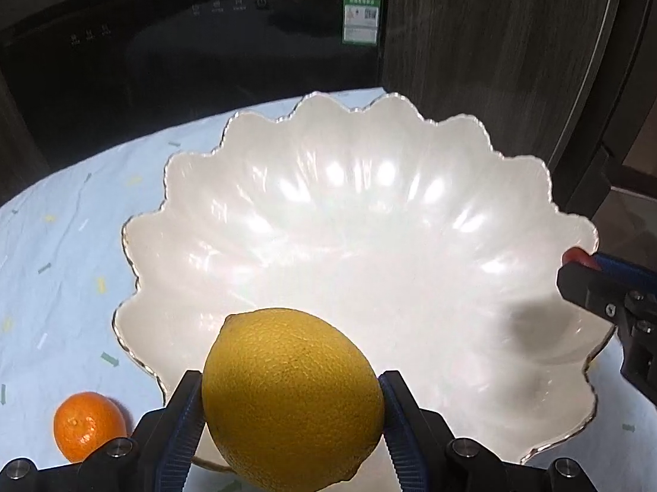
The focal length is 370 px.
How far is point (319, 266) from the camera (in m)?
0.246
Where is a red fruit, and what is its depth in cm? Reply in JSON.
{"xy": [575, 256], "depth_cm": 13.4}
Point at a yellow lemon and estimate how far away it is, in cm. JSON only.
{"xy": [289, 397], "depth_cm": 9.2}
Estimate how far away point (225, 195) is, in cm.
24.5
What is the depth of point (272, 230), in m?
0.258
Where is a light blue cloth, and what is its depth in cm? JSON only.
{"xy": [16, 296], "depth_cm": 24.7}
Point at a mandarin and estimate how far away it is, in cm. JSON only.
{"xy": [88, 424], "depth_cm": 16.4}
